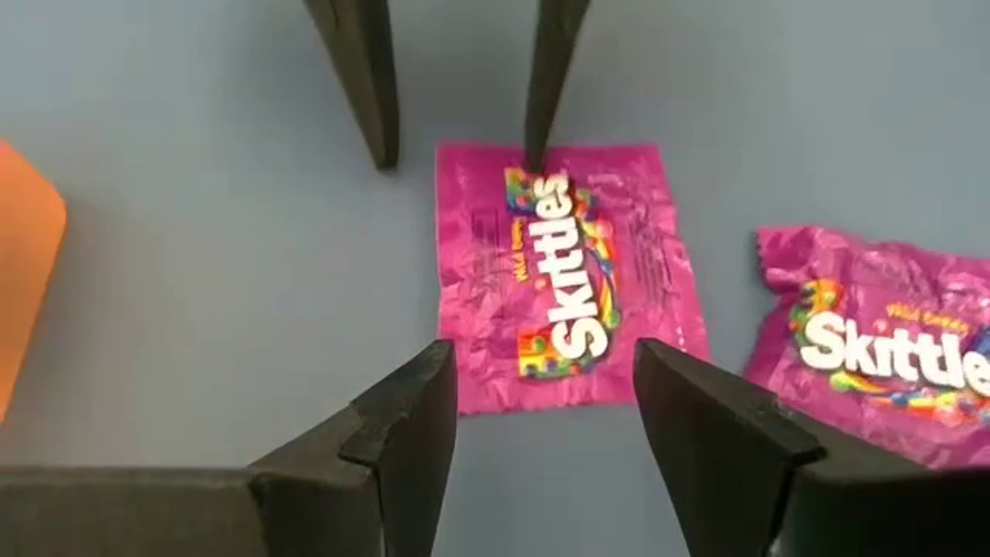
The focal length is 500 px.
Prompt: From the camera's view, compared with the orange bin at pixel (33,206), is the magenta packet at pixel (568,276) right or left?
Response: Right

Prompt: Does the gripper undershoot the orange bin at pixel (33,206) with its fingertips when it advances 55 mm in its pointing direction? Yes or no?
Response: No

